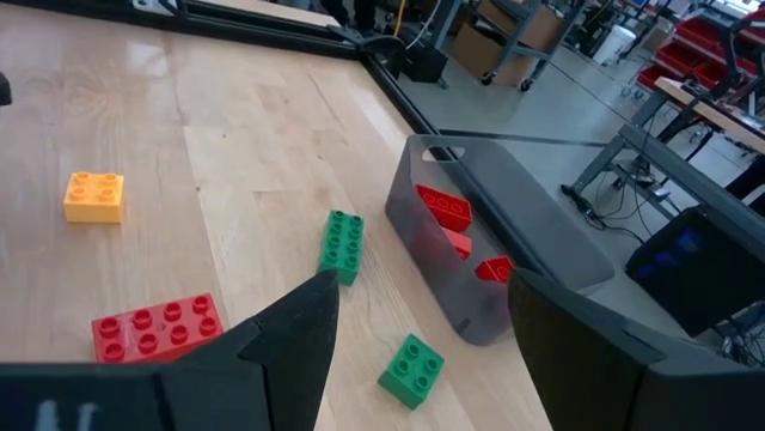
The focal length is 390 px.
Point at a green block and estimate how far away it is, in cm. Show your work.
Pixel: (408, 378)
Edge pixels: (396, 396), (429, 348)
Size in pixels = √((429 − 396)² + (396 − 348)²) = 58 px
Real size ≈ 4.0 cm
Distance = focal length × real size ÷ size in pixels = 390 × 4.0 ÷ 58 = 26.9 cm
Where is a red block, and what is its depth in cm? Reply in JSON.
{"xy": [152, 334], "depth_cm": 22.1}
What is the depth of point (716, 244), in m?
1.844
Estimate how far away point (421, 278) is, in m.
0.357
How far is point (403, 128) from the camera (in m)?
0.543
